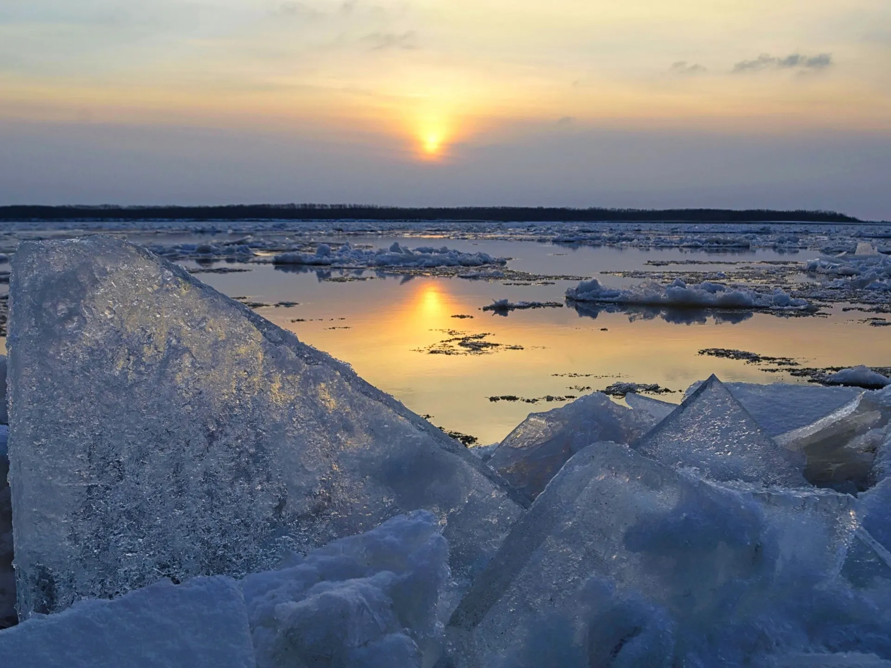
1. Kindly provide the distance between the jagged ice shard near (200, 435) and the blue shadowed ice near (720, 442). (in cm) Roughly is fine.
roughly 106 centimetres
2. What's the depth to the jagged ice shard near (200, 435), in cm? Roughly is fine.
roughly 240 centimetres
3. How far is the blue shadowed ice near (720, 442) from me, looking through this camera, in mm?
roughly 2683 millimetres
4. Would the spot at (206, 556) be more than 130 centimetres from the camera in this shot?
yep
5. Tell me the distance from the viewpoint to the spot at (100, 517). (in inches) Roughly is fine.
roughly 91 inches
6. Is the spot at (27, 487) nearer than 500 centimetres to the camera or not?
yep
